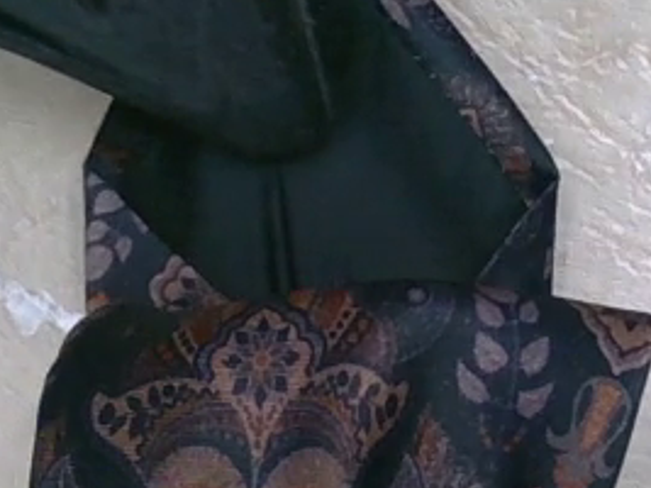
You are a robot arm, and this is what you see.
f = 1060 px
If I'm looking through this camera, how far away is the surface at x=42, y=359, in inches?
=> 6.3
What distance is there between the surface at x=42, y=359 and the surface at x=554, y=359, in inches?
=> 3.1
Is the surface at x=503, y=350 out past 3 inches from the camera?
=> Yes.
